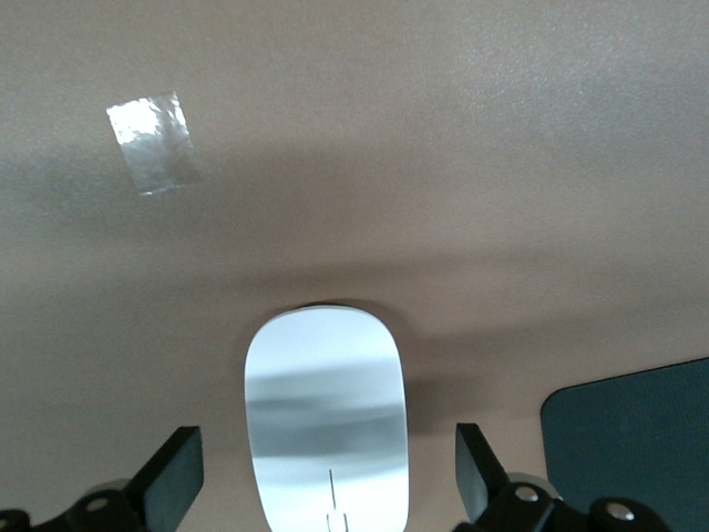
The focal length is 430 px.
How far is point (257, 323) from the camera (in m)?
0.166
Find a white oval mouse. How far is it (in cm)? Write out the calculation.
Pixel: (326, 405)
Edge pixels: (247, 422), (405, 417)
Apparent size = √((405 − 247)² + (422 − 417)²) = 158 px
Real size ≈ 5.9 cm
Depth = focal length × real size / apparent size = 430 × 5.9 / 158 = 16.1 cm
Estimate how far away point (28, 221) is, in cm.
15.2
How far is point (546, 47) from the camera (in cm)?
13.9
